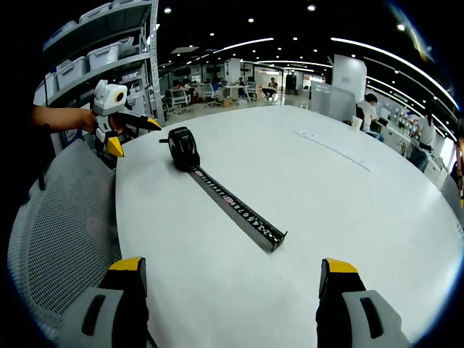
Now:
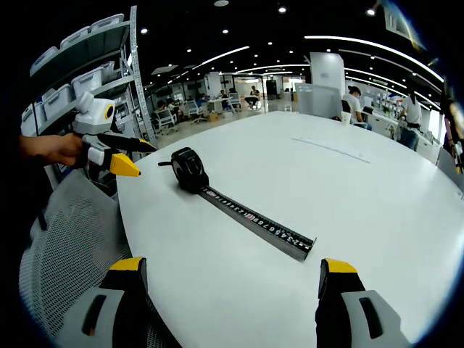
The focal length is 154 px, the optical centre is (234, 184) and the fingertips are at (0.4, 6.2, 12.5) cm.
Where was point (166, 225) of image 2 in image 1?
[152, 198]
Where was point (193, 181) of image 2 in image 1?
[184, 159]
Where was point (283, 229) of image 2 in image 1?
[257, 217]
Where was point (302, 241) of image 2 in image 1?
[272, 232]
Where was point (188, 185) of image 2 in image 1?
[179, 163]
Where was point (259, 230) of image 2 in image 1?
[234, 215]
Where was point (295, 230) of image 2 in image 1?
[268, 221]
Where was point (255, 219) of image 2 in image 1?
[232, 202]
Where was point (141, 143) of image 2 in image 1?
[148, 122]
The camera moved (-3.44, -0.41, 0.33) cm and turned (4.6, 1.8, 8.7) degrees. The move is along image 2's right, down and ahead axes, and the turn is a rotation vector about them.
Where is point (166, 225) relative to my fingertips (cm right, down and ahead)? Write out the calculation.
In image 1: (152, 198)
Lens distortion: too large to triangulate
Depth by eye: about 24.2 cm
Right of the camera: about -11.9 cm
Down from the camera: about 7.1 cm
From the fingertips = (right, down, depth) - fingertips = (-11.9, 7.1, 24.2) - (0.4, 6.2, 12.5) = (-12.3, 0.9, 11.7) cm
Between the fingers? no
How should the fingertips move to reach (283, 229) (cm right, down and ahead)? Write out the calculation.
In image 1: (257, 217)
Lens distortion: too large to triangulate
Depth by eye: about 19.8 cm
Right of the camera: about 6.8 cm
Down from the camera: about 6.2 cm
From the fingertips = (right, down, depth) - fingertips = (6.8, 6.2, 19.8) - (0.4, 6.2, 12.5) = (6.4, 0.0, 7.3) cm
Between the fingers? no
